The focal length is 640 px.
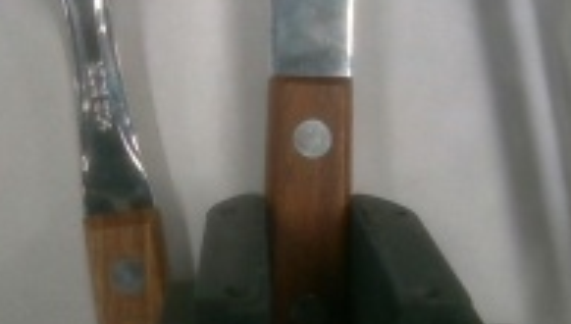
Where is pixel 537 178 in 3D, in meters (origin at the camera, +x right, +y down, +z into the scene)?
(0.049, 0.003, 0.129)

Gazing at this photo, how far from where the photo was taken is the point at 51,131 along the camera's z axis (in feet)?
0.375

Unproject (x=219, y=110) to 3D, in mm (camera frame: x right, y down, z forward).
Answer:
(-12, -9, 119)

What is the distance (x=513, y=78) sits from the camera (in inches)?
5.04

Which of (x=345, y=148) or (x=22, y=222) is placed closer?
(x=345, y=148)

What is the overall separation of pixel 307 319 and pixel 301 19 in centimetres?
4.2

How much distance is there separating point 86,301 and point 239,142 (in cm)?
4.1

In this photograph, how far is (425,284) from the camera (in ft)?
0.233

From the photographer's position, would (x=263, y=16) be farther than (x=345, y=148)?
Yes

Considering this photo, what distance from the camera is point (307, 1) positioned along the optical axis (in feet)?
0.303

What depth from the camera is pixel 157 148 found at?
116mm

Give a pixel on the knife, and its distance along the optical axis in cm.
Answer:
(307, 145), 9.0 cm

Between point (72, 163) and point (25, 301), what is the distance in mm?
27

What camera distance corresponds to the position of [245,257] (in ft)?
0.256

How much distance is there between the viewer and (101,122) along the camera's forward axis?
111 mm

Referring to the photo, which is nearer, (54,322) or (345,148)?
(345,148)

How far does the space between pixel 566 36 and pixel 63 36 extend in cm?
9.6

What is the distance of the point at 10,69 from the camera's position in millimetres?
113
